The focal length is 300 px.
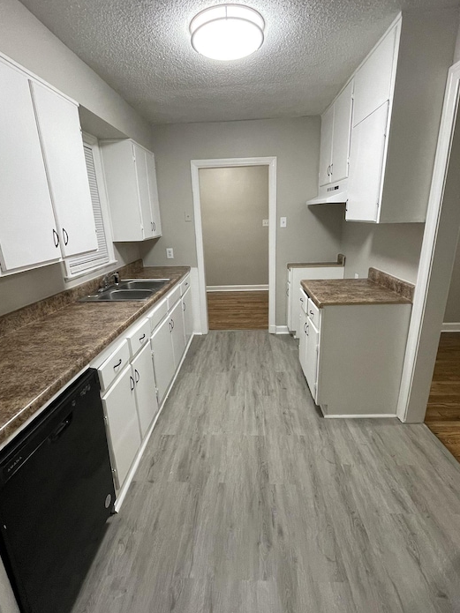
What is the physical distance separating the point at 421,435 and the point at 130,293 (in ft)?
8.13

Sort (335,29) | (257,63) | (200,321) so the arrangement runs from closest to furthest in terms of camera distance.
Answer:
(335,29) → (257,63) → (200,321)

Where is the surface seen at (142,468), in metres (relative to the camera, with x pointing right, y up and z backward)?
(-0.55, -1.02, -1.86)

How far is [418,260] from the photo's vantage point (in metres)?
1.99

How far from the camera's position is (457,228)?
5.71ft

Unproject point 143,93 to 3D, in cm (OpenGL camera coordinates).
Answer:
(-73, 179, -252)

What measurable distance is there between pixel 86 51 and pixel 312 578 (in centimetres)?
308

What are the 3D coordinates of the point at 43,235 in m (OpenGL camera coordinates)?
(-0.91, 0.35, -1.45)

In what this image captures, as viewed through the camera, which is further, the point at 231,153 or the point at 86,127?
the point at 231,153

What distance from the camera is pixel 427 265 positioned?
1838mm

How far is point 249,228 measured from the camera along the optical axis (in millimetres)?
5558

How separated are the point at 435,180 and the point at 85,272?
2.40 m

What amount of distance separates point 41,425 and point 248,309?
402 centimetres

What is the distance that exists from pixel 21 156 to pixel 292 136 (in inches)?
113

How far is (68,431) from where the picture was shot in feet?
3.72

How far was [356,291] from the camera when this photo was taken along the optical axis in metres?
2.33

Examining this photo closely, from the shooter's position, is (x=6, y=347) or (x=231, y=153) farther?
(x=231, y=153)

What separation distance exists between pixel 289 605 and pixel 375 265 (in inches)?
93.6

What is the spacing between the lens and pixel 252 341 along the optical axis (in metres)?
3.71

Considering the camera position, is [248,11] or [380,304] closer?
[248,11]

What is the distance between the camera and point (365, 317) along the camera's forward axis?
2094 mm

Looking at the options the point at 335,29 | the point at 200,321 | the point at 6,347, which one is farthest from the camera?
the point at 200,321

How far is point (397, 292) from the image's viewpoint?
2226 mm
